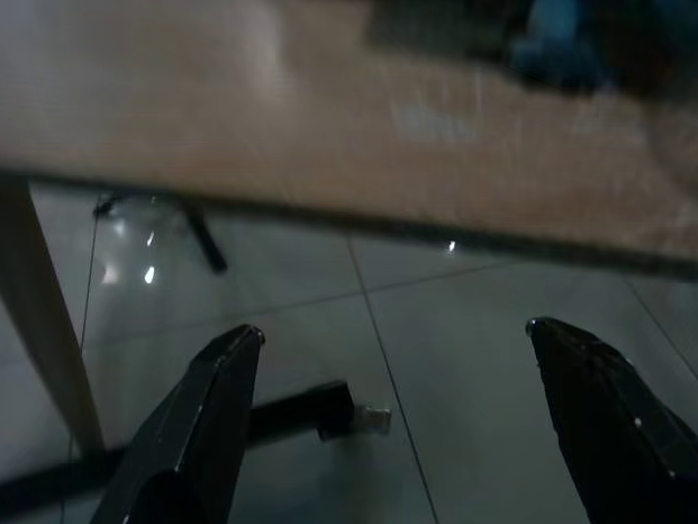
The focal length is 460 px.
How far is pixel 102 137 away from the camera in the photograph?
13.9cm

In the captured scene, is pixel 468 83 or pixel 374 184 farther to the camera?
pixel 468 83

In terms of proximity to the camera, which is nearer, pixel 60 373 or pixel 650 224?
pixel 650 224

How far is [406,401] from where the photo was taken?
822 mm

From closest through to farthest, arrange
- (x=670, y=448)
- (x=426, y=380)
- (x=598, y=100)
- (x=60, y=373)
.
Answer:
(x=670, y=448)
(x=598, y=100)
(x=60, y=373)
(x=426, y=380)

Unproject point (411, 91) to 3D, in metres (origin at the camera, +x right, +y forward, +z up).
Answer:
(0.021, 0.156, 0.058)

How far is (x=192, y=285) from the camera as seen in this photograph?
94.4 centimetres

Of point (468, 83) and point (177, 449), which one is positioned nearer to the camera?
point (177, 449)

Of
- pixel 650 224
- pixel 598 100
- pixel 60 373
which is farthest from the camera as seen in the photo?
pixel 60 373

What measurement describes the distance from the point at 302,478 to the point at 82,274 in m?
0.625

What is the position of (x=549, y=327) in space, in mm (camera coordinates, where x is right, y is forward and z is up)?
(56, 127, -19)

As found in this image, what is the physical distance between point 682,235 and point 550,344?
0.043 m

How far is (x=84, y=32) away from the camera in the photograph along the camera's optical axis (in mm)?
178

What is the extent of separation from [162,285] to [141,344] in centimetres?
13.4

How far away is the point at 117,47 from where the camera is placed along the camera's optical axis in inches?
6.73

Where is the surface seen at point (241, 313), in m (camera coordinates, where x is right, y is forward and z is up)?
(-0.212, 0.906, -0.102)

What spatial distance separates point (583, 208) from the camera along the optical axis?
12.2 centimetres

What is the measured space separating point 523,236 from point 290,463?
0.767 meters

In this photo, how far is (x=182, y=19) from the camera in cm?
18.5

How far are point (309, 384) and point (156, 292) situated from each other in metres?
0.373

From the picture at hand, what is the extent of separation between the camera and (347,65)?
165 mm

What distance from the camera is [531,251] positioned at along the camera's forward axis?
119 mm

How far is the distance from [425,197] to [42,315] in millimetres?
399
